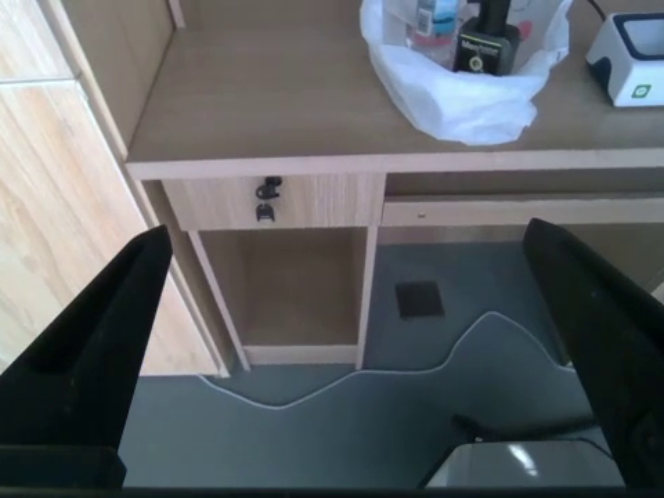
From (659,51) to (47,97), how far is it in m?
0.699

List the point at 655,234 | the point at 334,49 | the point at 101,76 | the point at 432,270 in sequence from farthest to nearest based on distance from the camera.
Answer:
the point at 432,270 > the point at 655,234 > the point at 334,49 > the point at 101,76

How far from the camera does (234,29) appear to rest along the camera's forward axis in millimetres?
712

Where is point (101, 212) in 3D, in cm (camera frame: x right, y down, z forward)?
(-29.9, -4.8, 57.2)

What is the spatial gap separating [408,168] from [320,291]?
52.2 cm

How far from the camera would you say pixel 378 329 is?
1.087m

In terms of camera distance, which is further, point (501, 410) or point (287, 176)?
point (501, 410)

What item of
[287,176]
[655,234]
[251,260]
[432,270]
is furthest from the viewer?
[432,270]

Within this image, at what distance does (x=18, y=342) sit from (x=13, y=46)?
0.618 metres

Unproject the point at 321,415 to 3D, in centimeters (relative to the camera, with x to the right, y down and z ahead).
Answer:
(-2.5, 35.4, 96.6)

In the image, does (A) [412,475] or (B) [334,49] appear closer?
(B) [334,49]

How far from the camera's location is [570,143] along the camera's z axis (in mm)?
556

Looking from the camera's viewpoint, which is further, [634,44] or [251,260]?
[251,260]

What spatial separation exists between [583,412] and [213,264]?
826 mm

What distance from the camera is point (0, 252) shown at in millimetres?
617

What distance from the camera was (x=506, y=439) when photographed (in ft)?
3.130

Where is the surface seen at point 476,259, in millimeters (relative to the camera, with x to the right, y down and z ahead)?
(369, 27, 1211)

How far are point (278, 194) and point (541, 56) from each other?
34.8 centimetres

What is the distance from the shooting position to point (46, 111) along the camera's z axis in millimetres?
457

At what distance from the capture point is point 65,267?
650 mm

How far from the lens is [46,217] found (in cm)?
57.1

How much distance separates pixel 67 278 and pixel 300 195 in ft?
1.283

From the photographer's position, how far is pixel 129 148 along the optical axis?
0.528 meters
